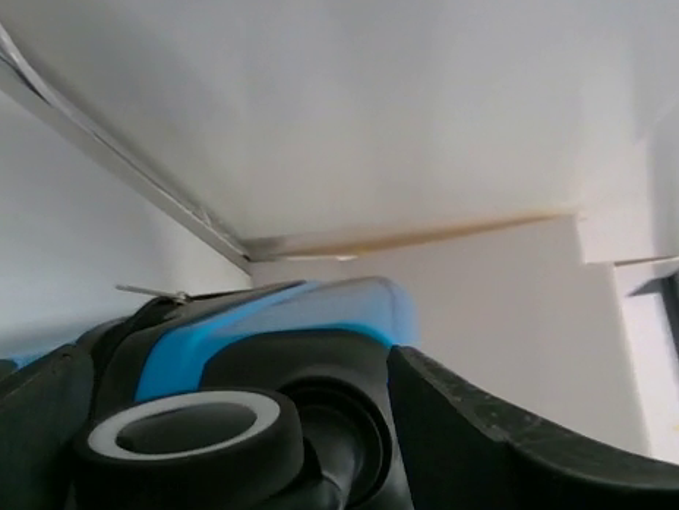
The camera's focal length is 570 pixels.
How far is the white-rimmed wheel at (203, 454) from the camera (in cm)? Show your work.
Real span ≈ 4.8 cm
Edge pixels: (74, 477), (301, 438)
Apparent span = √((301 - 74)² + (477 - 438)²) = 230 px
Distance = focal length · real span / apparent span = 570 · 4.8 / 230 = 11.9 cm
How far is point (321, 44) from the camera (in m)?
0.420
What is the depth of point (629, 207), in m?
0.799
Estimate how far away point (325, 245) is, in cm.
91.6
